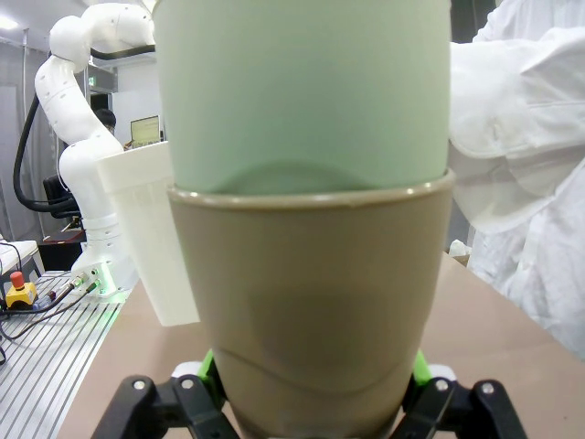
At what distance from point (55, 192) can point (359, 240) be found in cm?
333.4

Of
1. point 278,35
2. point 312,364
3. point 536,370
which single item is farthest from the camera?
point 536,370

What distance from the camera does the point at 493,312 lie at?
16.24 inches

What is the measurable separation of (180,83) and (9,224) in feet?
14.228

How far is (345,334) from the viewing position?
6.9 cm

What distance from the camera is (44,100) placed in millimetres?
586

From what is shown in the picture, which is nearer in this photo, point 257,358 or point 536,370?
point 257,358

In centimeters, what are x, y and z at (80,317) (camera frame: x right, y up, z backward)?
(-51.3, -21.4, -66.2)

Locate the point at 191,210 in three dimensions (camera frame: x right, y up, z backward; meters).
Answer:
(-0.021, 0.004, -0.067)

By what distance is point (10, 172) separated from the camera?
2939 mm

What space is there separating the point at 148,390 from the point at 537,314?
660 mm

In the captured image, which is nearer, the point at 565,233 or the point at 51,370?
the point at 565,233

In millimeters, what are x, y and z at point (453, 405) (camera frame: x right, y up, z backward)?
(49, -53, -81)

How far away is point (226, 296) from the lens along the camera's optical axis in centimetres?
7.1

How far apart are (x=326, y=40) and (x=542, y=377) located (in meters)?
0.412

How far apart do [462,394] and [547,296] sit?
0.568 meters

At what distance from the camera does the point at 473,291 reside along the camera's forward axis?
1.562 ft

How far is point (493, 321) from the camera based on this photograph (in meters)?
0.392

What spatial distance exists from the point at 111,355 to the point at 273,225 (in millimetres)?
408

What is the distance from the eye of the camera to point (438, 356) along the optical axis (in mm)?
344

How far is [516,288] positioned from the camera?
1.768 ft

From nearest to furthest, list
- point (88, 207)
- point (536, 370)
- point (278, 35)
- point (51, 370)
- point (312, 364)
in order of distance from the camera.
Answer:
point (278, 35), point (312, 364), point (536, 370), point (51, 370), point (88, 207)

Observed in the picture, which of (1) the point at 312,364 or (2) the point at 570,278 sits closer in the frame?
(1) the point at 312,364
